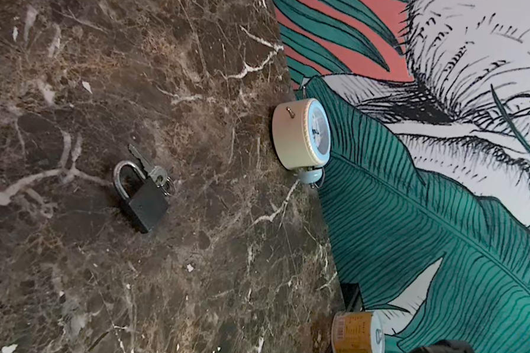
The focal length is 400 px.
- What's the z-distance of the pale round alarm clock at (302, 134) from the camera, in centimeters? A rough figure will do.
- About 50 cm
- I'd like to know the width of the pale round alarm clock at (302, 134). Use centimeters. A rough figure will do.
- About 8 cm
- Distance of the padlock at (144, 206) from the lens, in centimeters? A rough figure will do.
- About 30 cm
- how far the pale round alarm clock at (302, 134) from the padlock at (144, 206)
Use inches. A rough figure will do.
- About 10 in
